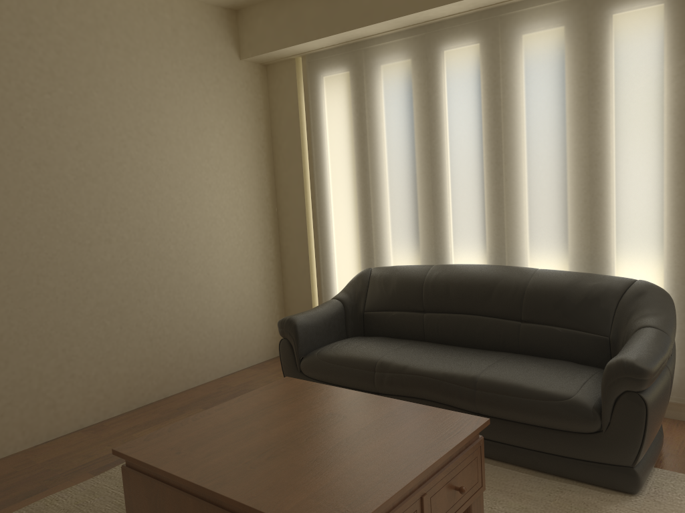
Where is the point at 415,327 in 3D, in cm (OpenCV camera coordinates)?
(49, 48, 402)

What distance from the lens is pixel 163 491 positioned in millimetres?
2274

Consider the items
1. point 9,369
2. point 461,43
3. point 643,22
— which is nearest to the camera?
point 643,22

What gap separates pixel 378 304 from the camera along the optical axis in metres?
4.22

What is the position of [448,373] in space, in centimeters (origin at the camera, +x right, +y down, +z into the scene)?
(58, 64, 326)

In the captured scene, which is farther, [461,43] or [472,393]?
[461,43]

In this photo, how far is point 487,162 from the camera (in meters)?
4.03

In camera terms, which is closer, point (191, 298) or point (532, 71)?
point (532, 71)

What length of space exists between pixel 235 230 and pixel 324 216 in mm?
756

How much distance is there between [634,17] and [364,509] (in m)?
3.07

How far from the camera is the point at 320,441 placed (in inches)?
94.0

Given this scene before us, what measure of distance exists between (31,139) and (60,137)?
0.19 metres

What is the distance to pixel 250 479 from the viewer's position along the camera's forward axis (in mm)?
2108

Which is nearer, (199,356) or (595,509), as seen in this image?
(595,509)

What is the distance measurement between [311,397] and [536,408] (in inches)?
43.8

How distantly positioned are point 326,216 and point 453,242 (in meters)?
1.19

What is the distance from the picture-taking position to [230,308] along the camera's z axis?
495 centimetres

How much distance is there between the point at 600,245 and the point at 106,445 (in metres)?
3.28

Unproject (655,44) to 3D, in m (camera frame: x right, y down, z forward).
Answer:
(1.75, -1.19, 3.32)

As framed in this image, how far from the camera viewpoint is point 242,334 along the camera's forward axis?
16.6 feet

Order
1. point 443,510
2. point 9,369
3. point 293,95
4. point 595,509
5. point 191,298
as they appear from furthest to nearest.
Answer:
point 293,95 → point 191,298 → point 9,369 → point 595,509 → point 443,510

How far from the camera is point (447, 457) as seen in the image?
2.23m

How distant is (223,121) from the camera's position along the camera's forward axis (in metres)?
4.84
